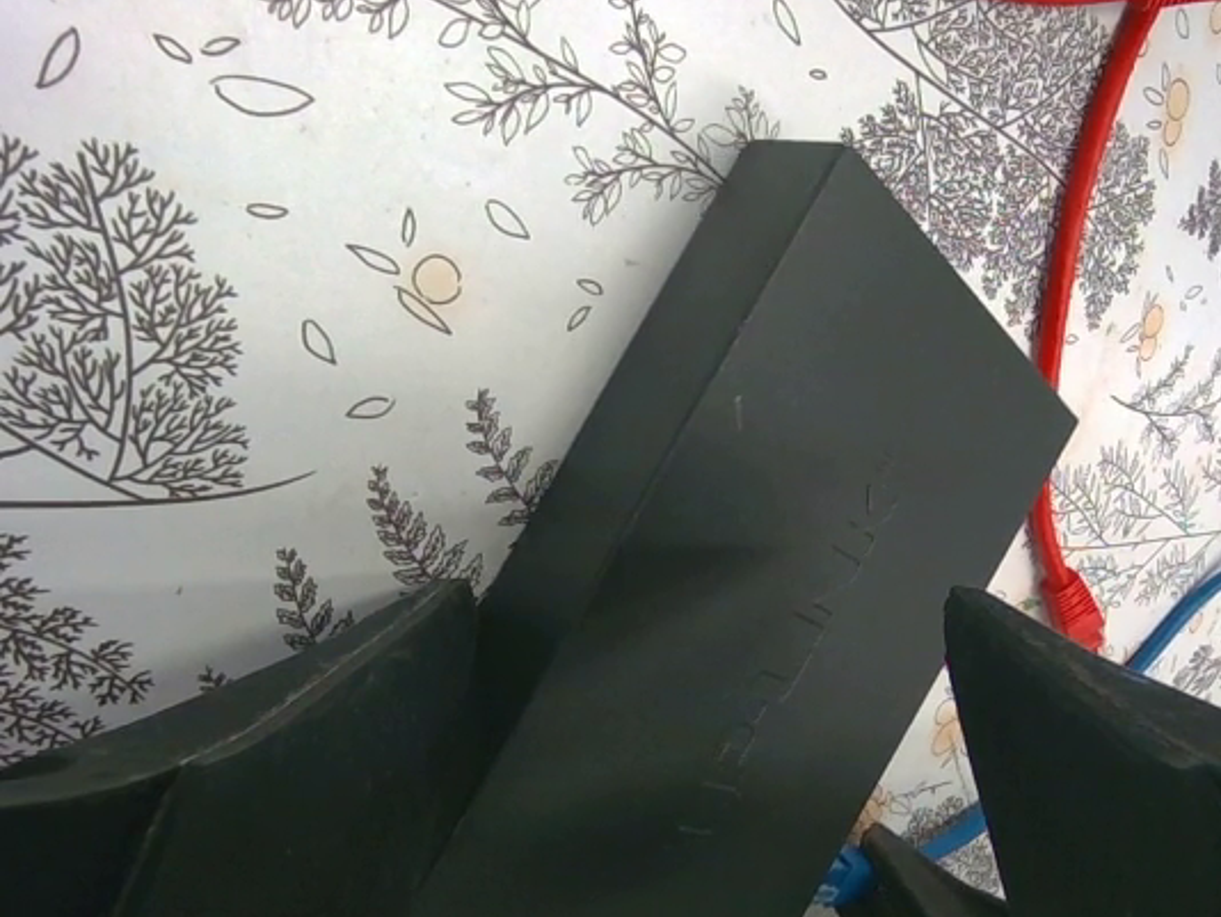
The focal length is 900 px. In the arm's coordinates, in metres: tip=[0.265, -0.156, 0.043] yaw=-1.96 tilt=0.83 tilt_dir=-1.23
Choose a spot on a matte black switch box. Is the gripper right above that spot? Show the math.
Matte black switch box: at (815, 447)
Where the gripper would land: (700, 600)
Offset right in the picture ≈ 0.024 m
Offset up in the picture ≈ 0.023 m
Picture right, in the arm's axes = (cos(yaw), sin(yaw)) = (cos(-1.96), sin(-1.96)) = (-0.379, -0.925)
Picture up, in the arm's axes = (-sin(yaw), cos(yaw)) = (0.925, -0.379)
Move = offset right × picture right + offset up × picture up = 0.024 × (-0.379, -0.925) + 0.023 × (0.925, -0.379) = (0.012, -0.031) m
New position = tip + move = (0.265, -0.156) + (0.012, -0.031) = (0.277, -0.187) m
Length of the move = √(0.012² + (-0.031)²) = 0.033 m
Lined up (within 0.02 m)? 0.033 ≥ 0.02, so no
